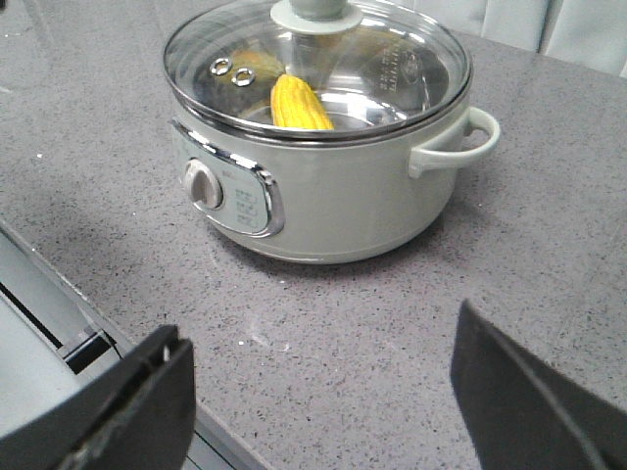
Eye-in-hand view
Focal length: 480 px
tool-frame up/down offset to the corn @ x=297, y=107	Up 0.8 inches.
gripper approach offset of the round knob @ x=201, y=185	9.7 inches.
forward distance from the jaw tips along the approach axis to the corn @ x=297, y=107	12.7 inches.
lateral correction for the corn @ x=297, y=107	Left.
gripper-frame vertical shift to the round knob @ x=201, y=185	Down 1.1 inches.
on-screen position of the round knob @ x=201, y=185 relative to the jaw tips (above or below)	Above.
